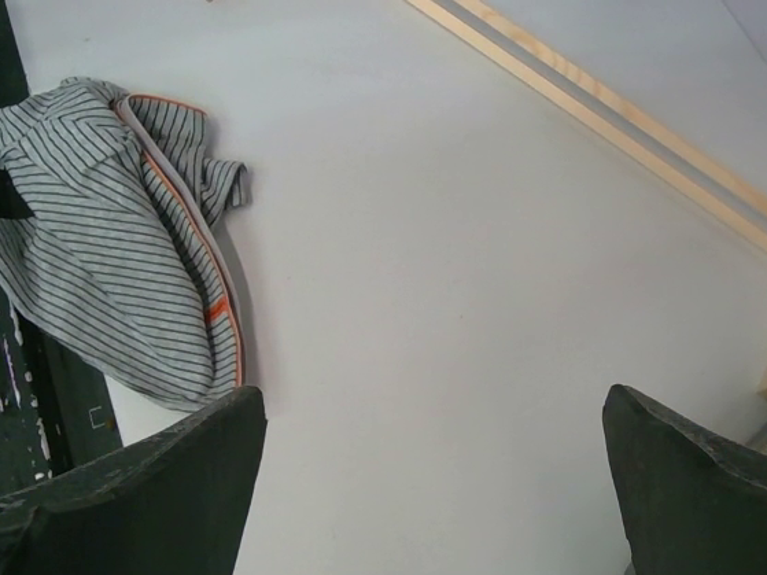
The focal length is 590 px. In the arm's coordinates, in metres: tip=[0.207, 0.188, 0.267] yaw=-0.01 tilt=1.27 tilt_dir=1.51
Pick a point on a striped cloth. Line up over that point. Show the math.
Striped cloth: at (107, 268)
Spot straight below the gripper: (374, 499)
Gap right in the picture: about -0.181 m
Gap up in the picture: about 0.140 m
Picture right, in the arm's axes = (cos(yaw), sin(yaw)) = (cos(-0.01), sin(-0.01)) = (1.000, -0.010)
Picture up, in the arm's axes = (-sin(yaw), cos(yaw)) = (0.010, 1.000)
Move = gap right * picture right + gap up * picture up = -0.181 * (1.000, -0.010) + 0.140 * (0.010, 1.000) = (-0.180, 0.142) m
Target = tip + move = (0.207, 0.188) + (-0.180, 0.142) = (0.027, 0.330) m
Length of the move = sqrt((-0.180)^2 + 0.142^2) = 0.229 m
Already lined up (within 0.02 m)? 0.229 >= 0.02, so no
